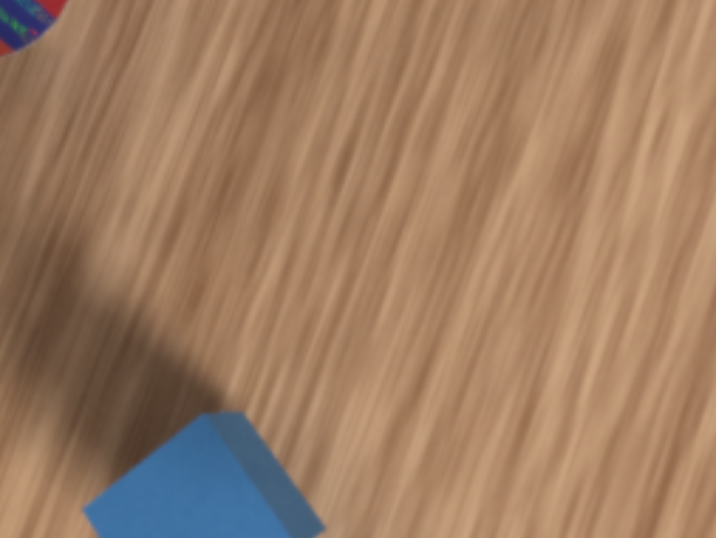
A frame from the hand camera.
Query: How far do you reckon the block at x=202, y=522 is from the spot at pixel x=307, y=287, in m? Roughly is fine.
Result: Approx. 0.07 metres.
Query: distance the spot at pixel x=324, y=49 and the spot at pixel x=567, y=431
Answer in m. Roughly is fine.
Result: Approx. 0.12 metres.
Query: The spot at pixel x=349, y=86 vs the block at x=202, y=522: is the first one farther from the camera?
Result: Yep.
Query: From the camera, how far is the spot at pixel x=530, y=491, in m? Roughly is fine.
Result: Approx. 0.22 metres.
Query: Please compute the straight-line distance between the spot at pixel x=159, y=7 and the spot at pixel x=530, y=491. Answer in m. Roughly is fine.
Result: Approx. 0.16 metres.
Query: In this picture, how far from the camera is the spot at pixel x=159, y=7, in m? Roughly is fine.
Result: Approx. 0.26 metres.
